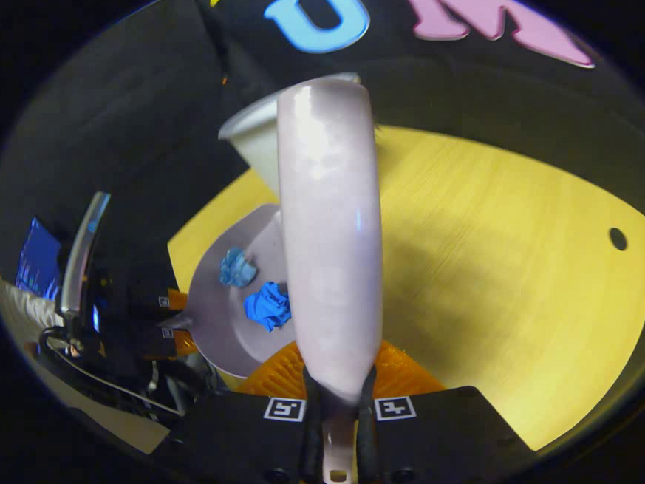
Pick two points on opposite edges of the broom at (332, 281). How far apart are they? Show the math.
Real size ≈ 4.0 cm
Edges: (288, 285), (381, 278)
Apparent size = √((381 - 288)² + (285 - 278)²) = 93 px
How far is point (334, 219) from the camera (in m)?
0.088
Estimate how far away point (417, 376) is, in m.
0.089
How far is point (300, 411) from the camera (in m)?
0.061
